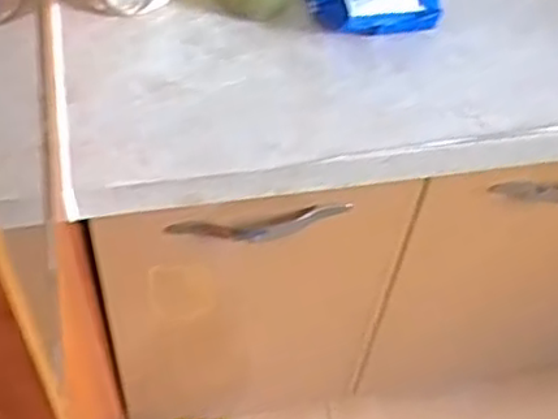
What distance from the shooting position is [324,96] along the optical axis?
2.701 feet

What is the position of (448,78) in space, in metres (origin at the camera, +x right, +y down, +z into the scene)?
(0.177, -0.137, 0.846)

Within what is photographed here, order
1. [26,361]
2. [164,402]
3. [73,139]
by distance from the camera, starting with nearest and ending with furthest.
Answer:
[26,361]
[73,139]
[164,402]

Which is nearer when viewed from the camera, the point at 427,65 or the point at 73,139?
the point at 73,139

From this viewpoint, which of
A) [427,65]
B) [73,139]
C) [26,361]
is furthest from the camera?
[427,65]

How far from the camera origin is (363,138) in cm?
79.4

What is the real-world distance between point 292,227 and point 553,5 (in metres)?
0.407

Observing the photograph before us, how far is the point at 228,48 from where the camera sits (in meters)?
0.841

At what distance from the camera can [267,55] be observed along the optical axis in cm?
87.5

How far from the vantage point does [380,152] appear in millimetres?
786

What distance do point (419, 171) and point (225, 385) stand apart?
0.617 meters

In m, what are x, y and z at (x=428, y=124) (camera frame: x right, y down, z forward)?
(0.150, -0.086, 0.812)

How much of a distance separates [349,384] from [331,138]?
673 millimetres

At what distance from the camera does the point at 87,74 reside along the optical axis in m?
0.813

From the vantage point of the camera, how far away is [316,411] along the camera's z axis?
54.10 inches

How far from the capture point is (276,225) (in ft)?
3.025

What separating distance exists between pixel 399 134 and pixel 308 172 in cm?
10.0

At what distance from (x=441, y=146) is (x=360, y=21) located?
0.553ft

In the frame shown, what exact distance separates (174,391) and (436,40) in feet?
2.261

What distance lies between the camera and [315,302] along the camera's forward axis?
1.303m

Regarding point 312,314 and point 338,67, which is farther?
point 312,314

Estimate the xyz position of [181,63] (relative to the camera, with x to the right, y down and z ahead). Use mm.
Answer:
(-101, -151, 830)
